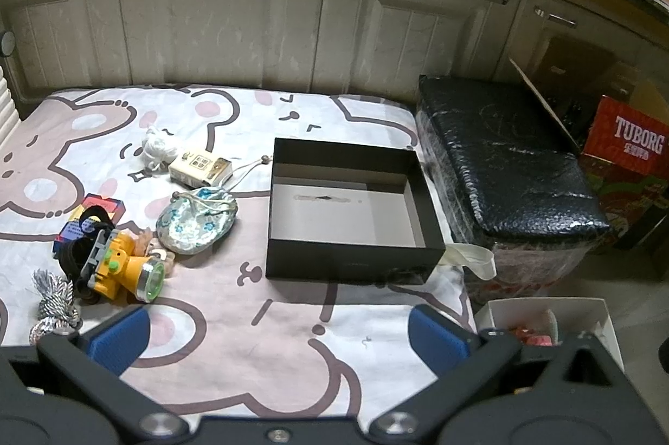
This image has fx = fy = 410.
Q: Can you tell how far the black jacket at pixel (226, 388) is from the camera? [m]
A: This photo doesn't show any black jacket.
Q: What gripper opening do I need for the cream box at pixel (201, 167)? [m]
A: 0.080 m
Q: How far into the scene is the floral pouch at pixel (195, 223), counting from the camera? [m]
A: 0.431 m
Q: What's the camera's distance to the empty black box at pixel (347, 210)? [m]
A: 0.489 m
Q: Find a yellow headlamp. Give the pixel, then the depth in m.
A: (122, 261), 0.351 m
